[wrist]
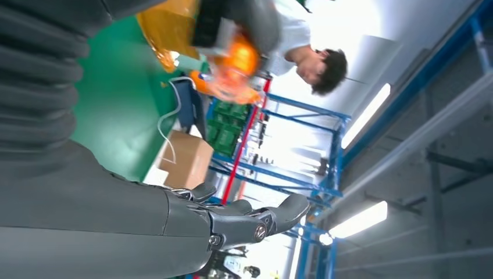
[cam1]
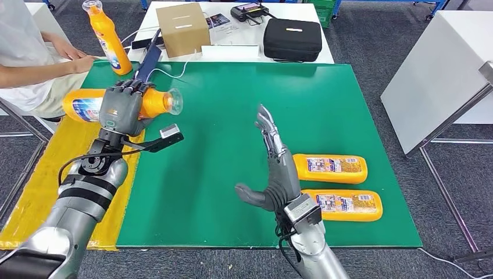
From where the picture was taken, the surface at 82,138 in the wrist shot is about 50.1 cm away.
